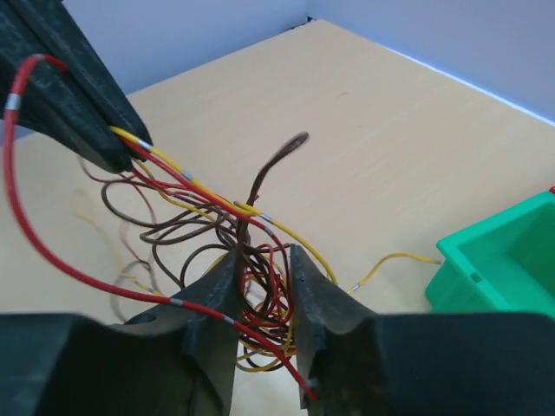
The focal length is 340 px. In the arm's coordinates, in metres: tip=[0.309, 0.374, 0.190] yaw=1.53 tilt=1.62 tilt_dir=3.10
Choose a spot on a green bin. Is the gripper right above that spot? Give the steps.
Green bin: pixel (498, 268)
Going straight down, the gripper lands at: (279, 377)
Error right in the image ≈ 0.207 m
Error up in the image ≈ 0.091 m
Image right, in the arm's axes = (cos(yaw), sin(yaw)) = (cos(1.53), sin(1.53)) = (0.041, 0.999)
Image up, in the arm's axes = (-sin(yaw), cos(yaw)) = (-0.999, 0.041)
Move = error right · image right + error up · image up = 0.207 · (0.041, 0.999) + 0.091 · (-0.999, 0.041) = (-0.082, 0.211) m
Target = tip + move = (0.309, 0.374) + (-0.082, 0.211) = (0.227, 0.585) m
Length of the move = √((-0.082)² + 0.211²) = 0.226 m
Lined up (within 0.02 m)? 0.226 ≥ 0.02, so no
